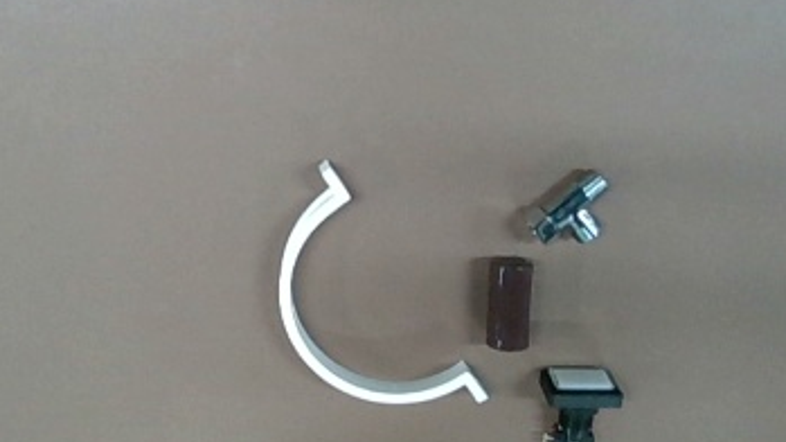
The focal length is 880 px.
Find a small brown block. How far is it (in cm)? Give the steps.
Location: (505, 303)
Opposite edges: (506, 351), (510, 258)
Apparent size = √((510 − 506)² + (351 − 258)²) = 93 px
True size ≈ 6.4 cm
Depth = focal length × true size / apparent size = 880 × 6.4 / 93 = 60.6 cm
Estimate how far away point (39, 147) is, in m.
0.59
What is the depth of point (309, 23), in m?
0.58
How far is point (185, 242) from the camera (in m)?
0.61
